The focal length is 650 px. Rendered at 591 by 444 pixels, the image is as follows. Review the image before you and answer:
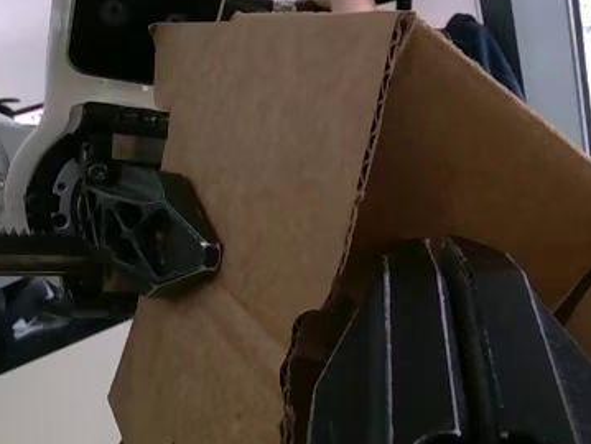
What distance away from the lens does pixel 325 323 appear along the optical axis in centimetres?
9.7

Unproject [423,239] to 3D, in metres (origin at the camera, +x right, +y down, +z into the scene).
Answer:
(0.019, 0.003, 0.093)

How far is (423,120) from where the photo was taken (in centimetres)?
9.3

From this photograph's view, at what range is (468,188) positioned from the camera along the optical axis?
10.0 cm

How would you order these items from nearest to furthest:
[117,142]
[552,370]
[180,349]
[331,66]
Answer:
[552,370] < [331,66] < [180,349] < [117,142]

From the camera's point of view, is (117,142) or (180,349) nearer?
(180,349)

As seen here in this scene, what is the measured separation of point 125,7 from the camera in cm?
19.4

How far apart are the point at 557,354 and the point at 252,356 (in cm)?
5.3

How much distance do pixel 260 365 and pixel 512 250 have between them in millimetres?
46

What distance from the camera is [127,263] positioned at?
156 millimetres

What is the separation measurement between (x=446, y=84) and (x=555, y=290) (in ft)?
0.152

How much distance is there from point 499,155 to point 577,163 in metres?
0.015

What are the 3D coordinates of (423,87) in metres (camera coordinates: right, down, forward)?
(0.018, -0.019, 0.091)

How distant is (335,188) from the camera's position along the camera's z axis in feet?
0.287

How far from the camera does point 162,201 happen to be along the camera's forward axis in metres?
0.140

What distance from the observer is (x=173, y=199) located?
0.450 feet

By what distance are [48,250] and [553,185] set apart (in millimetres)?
149

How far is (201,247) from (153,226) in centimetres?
2.6

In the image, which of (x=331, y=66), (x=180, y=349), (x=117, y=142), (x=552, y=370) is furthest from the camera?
(x=117, y=142)

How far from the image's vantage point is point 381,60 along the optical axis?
8.0 centimetres

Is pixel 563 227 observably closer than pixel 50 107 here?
Yes

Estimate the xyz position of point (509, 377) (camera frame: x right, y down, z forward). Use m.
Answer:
(0.021, 0.016, 0.062)

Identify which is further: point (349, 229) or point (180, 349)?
point (180, 349)
